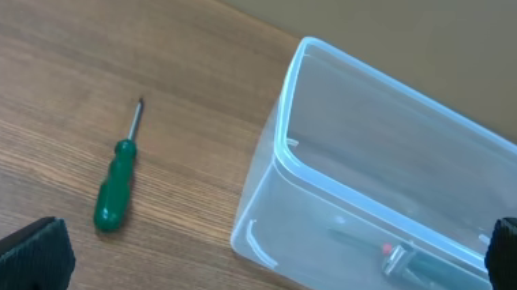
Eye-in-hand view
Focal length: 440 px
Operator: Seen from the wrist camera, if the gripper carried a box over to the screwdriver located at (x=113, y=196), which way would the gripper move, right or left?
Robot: left
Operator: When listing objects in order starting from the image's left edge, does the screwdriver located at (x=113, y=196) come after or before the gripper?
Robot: before
